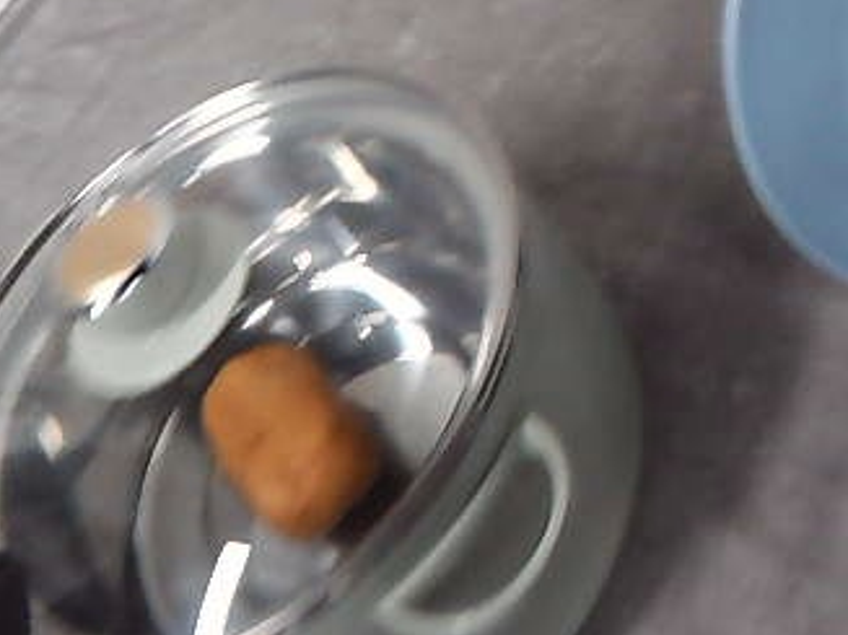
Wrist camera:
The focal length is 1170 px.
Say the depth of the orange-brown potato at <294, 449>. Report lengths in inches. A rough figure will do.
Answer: That's 17 in.
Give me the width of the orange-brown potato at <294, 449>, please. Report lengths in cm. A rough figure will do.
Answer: Roughly 5 cm.
